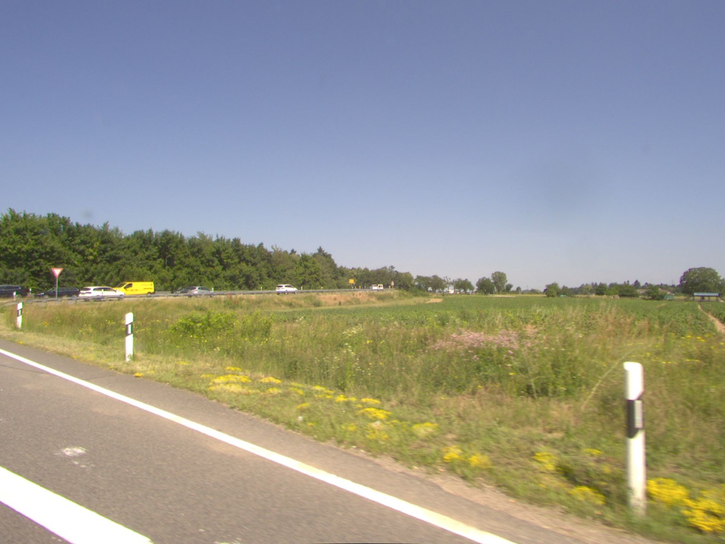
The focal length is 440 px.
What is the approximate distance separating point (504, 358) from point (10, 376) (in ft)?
27.2

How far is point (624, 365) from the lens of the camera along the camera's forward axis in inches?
267

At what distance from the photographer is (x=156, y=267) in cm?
6676

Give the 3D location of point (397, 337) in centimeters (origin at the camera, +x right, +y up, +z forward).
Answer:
(76, -138, 959)

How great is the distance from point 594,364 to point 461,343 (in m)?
2.61

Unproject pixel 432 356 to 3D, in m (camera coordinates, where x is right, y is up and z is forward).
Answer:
(1.40, -1.62, 8.84)

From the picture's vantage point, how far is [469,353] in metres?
8.37

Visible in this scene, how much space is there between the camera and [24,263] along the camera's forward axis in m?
53.6

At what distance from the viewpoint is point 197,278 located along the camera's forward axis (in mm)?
72324

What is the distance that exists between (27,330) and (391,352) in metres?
13.7

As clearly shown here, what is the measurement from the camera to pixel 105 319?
16320 mm

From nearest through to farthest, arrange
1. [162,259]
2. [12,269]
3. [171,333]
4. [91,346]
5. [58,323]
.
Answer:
[91,346]
[171,333]
[58,323]
[12,269]
[162,259]

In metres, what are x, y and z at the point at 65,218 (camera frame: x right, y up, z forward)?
(-39.64, 6.87, 59.57)

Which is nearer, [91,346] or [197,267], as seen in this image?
[91,346]

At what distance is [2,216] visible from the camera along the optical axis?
53498 millimetres

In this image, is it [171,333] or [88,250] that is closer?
[171,333]

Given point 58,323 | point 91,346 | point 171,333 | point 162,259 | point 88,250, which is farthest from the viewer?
point 162,259

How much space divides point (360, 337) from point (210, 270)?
69.1 m

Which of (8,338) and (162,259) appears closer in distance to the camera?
(8,338)

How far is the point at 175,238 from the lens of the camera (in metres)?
72.9

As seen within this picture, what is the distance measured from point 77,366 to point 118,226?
2643 inches

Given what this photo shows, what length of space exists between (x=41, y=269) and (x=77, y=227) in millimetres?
7051

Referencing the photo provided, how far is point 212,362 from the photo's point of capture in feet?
30.8
